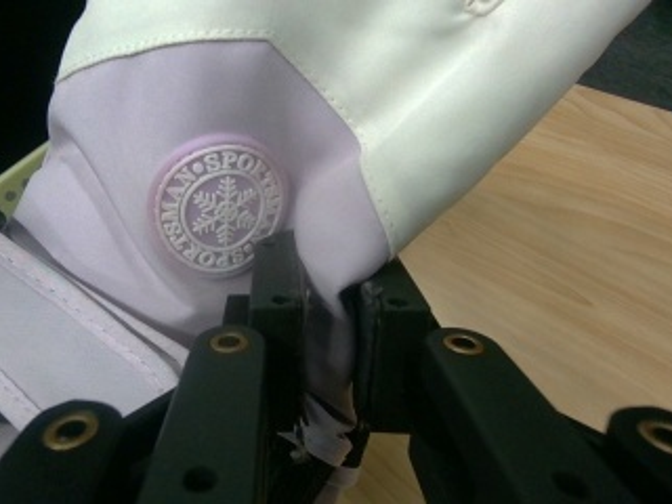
The snowflake badge at (221, 194) width? A rough figure will do.
21 millimetres
